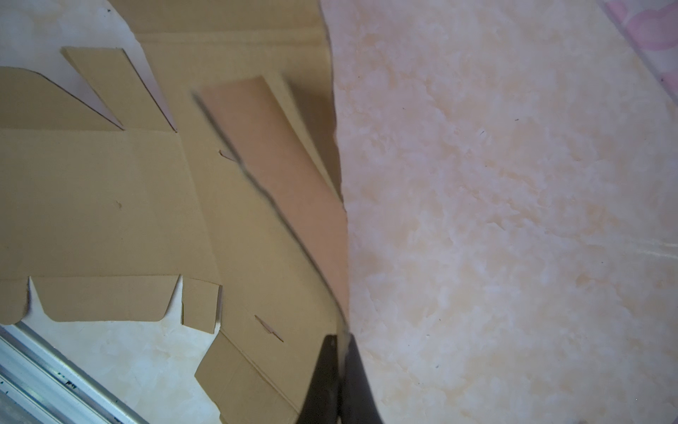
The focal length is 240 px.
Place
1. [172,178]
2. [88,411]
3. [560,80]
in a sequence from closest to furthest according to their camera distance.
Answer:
[172,178] → [88,411] → [560,80]

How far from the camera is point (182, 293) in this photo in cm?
26.1

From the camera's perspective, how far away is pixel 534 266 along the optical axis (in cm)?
30.0

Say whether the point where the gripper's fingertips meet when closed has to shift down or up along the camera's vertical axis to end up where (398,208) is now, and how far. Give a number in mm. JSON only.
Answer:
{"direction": "up", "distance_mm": 56}

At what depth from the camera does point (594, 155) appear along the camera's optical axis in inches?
11.92

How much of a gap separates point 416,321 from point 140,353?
0.316 meters

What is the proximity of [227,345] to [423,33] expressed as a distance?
401 millimetres

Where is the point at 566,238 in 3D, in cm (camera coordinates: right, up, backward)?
(29.3, -3.0, -30.3)

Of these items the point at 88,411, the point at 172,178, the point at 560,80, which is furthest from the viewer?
the point at 560,80

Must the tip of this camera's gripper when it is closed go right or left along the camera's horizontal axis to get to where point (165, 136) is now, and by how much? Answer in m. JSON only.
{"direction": "left", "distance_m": 0.165}

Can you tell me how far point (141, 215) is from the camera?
246mm

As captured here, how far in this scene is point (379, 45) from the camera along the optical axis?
0.894ft

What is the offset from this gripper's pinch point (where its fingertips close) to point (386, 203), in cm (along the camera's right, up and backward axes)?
(5.9, 6.1, -18.6)

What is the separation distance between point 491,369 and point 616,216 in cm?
24.8

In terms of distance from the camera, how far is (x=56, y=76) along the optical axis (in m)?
0.243

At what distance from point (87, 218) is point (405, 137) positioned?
34.9cm

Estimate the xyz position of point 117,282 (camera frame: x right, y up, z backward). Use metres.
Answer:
(-0.236, -0.069, -0.254)

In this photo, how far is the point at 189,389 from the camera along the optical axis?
0.267 meters

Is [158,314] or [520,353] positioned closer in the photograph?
[158,314]

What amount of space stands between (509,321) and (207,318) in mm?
364

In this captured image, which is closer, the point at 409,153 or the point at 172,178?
the point at 172,178

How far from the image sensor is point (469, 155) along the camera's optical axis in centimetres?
28.7

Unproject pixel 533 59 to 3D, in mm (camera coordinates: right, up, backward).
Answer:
(241, 177, -290)

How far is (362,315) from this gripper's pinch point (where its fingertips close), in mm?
200

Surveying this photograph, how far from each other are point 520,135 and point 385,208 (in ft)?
0.621

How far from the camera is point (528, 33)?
0.289 m

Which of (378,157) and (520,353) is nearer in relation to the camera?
(378,157)
